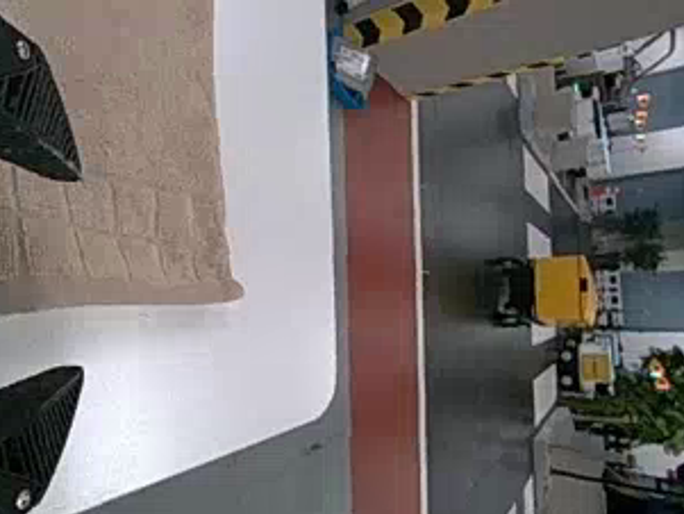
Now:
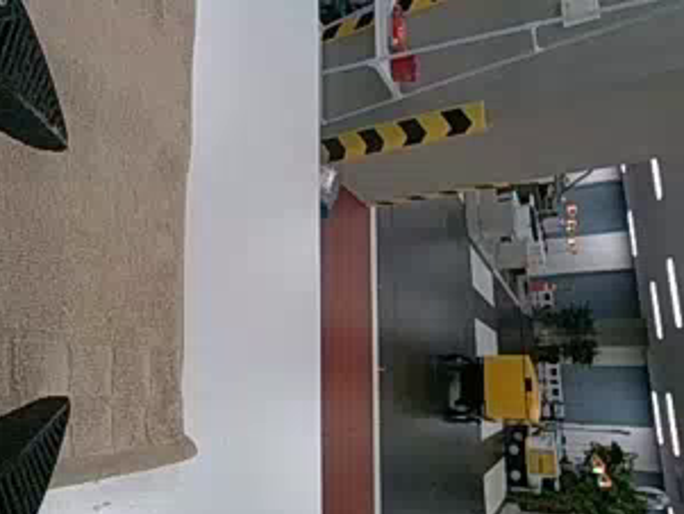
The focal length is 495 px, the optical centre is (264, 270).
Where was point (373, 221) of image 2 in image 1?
[415, 117]
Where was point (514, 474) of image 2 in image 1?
[566, 379]
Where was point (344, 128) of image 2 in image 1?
[377, 7]
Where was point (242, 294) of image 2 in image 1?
[225, 72]
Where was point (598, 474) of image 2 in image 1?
[656, 377]
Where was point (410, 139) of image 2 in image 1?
[453, 12]
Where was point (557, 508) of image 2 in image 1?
[610, 411]
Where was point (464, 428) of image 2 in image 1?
[514, 333]
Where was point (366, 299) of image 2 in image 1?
[408, 199]
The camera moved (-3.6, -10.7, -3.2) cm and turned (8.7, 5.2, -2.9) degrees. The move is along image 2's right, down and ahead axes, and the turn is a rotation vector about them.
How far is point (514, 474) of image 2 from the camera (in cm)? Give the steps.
Match in image 1: (566, 379)
Lens distortion: small
With the camera's turn undone = (566, 379) rotated by (-8.7, -5.2, 2.9) degrees = (512, 468)
Shift in y = 468 - 474 = -6 px, too small to triangulate
Estimated depth ≈ 771.8 cm
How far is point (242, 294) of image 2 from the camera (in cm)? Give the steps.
Match in image 1: (225, 72)
Lens distortion: small
With the camera's turn undone = (225, 72) rotated by (-8.7, -5.2, 2.9) degrees = (190, 151)
Shift in y = 151 - 294 = -143 px
Pixels from centre = 151 - 270 = -119 px
Depth = (focal length * move down - pixels from centre * move ahead) / shift = (495 * (-10.7) - (-119) * (-3.2)) / (-143) = (-5296.5 - 380.8) / (-143) = -5677.3 / (-143) = 39.7 cm
